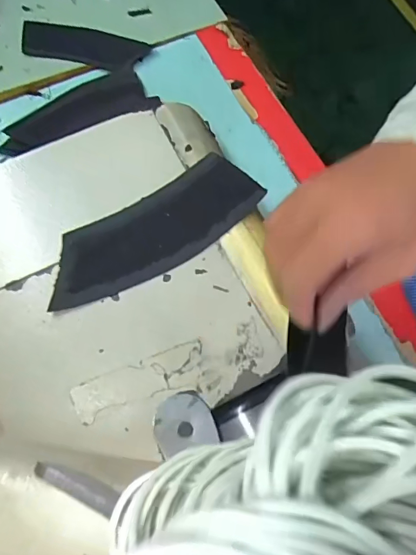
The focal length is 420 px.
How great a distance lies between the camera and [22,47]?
1.708 feet

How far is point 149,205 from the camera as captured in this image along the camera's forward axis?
293 mm

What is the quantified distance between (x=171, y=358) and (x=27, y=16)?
0.51 meters

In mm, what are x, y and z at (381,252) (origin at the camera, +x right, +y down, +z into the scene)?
(85, -12, 207)

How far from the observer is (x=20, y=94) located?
506 millimetres

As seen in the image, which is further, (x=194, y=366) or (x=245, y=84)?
(x=245, y=84)

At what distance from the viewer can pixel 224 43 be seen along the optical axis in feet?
1.75

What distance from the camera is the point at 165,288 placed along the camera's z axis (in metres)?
0.28

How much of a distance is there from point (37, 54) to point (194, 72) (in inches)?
7.62

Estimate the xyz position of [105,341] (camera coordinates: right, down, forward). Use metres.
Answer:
(-0.065, 0.040, 0.268)

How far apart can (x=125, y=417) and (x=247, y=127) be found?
0.37 metres

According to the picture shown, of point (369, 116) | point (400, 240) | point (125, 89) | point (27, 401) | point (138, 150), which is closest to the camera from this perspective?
point (400, 240)

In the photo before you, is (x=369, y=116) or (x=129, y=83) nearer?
(x=129, y=83)

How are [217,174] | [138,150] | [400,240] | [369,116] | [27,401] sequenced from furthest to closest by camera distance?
1. [369,116]
2. [138,150]
3. [217,174]
4. [27,401]
5. [400,240]

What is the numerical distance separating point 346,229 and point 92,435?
183mm

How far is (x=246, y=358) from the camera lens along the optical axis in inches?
10.43

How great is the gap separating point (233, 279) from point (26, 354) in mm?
139

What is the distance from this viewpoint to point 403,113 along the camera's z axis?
0.23 meters

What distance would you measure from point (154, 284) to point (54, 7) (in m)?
0.47

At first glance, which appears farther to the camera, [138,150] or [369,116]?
[369,116]

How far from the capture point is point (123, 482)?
0.781 feet

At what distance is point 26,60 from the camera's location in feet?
1.68

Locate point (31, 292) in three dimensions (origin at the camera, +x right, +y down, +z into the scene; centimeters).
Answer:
(-11.6, 1.0, 27.5)
